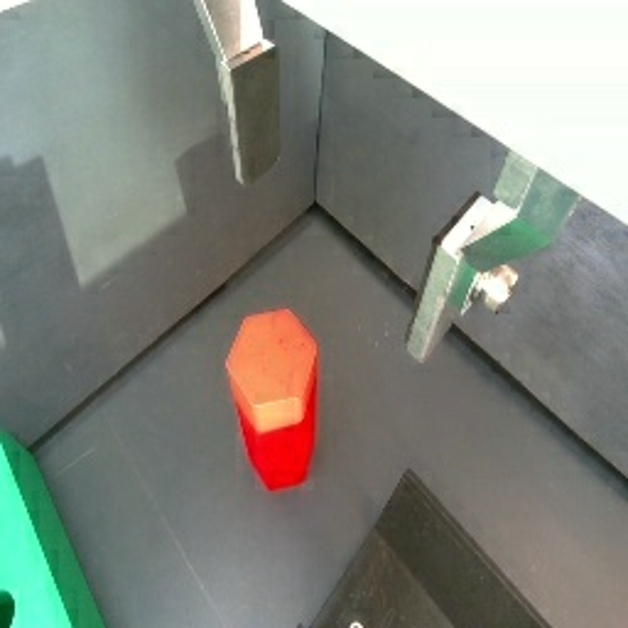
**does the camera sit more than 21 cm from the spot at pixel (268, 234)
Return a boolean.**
true

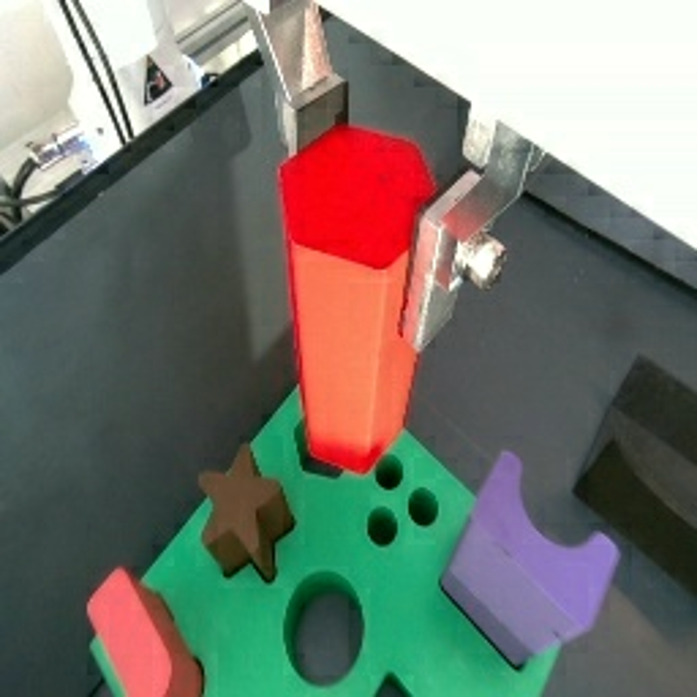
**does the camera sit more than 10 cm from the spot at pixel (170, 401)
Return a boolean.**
true

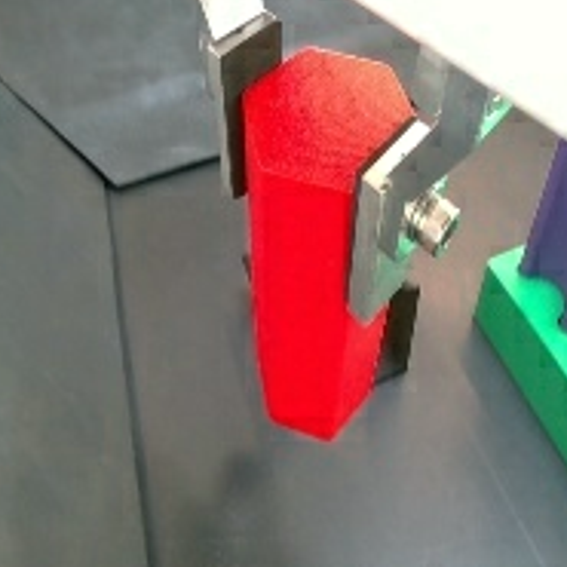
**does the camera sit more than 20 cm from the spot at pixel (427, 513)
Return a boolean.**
true

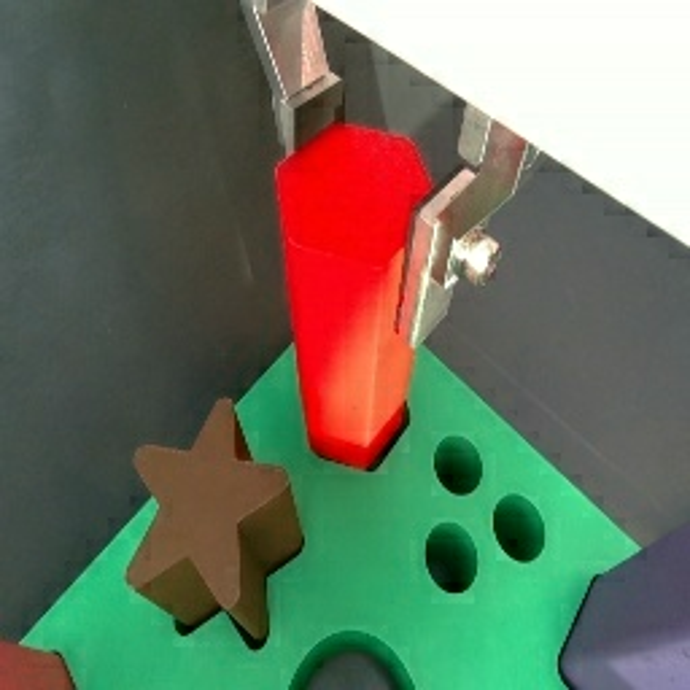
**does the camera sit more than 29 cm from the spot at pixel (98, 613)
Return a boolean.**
false

